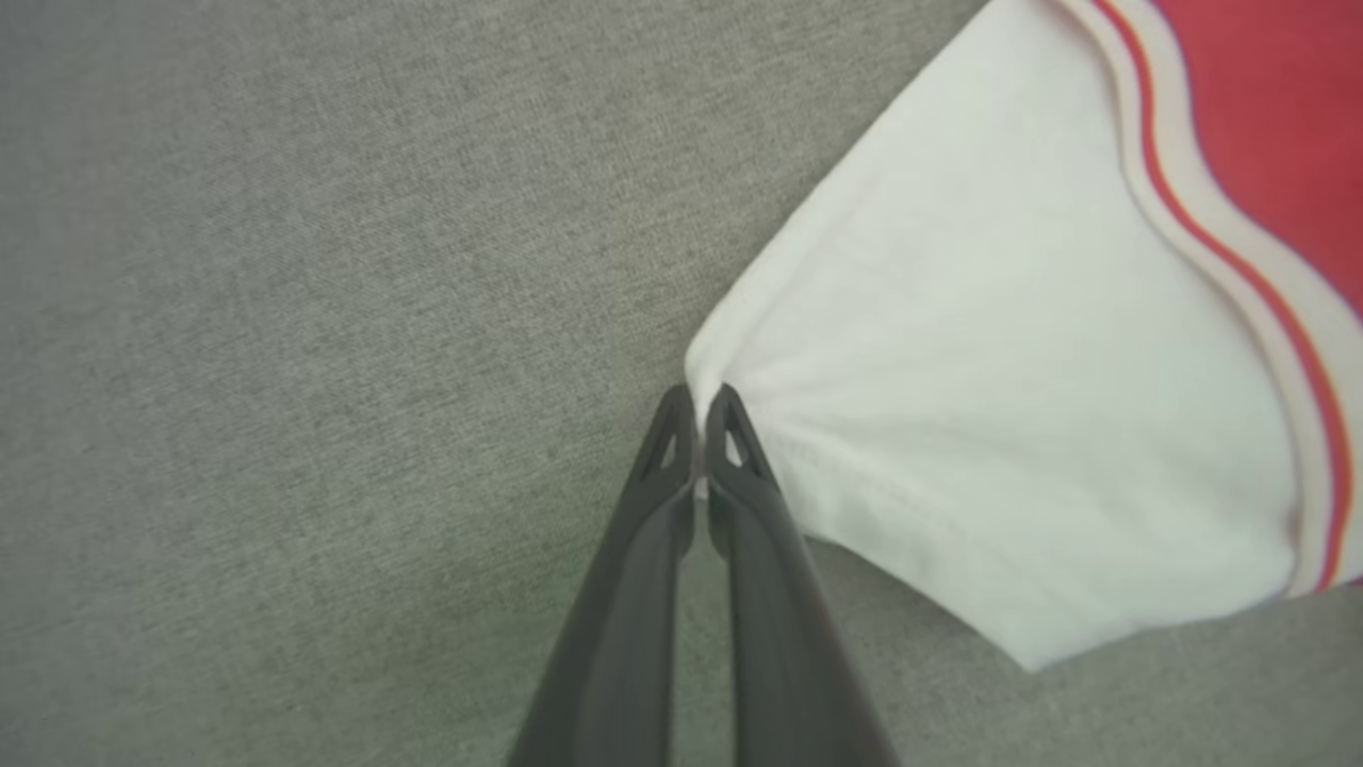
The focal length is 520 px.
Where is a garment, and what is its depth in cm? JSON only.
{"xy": [1001, 369], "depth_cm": 10.8}
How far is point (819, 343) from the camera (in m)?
0.11
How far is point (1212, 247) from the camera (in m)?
0.11
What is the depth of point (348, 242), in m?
0.11
